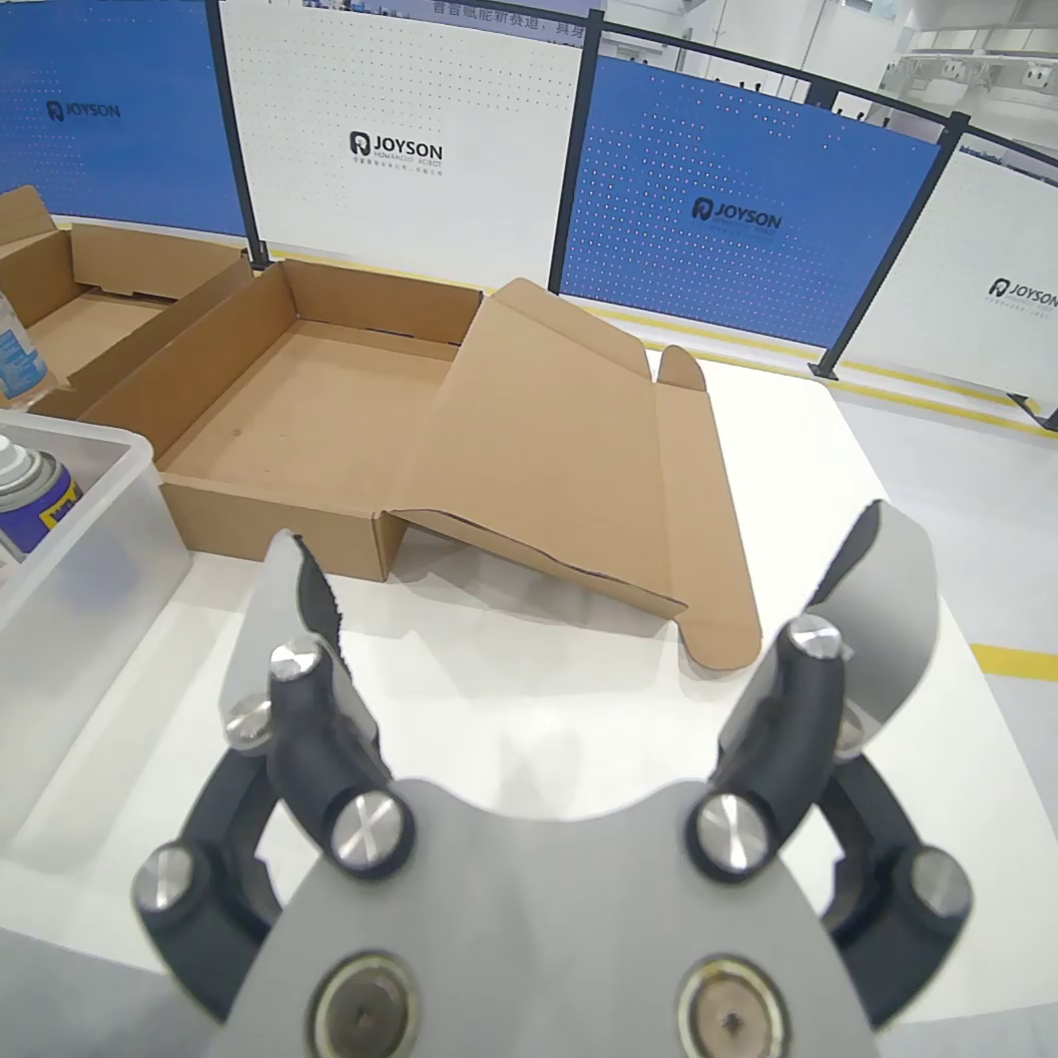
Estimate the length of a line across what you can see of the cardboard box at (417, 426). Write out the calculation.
True span ~ 48.1 cm
Opposite edges: (145, 364), (730, 499)
Apparent span = sqrt((730 - 145)**2 + (499 - 364)**2) = 600 px
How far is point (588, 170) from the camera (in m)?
2.003
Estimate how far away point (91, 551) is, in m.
0.214
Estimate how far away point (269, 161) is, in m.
2.067
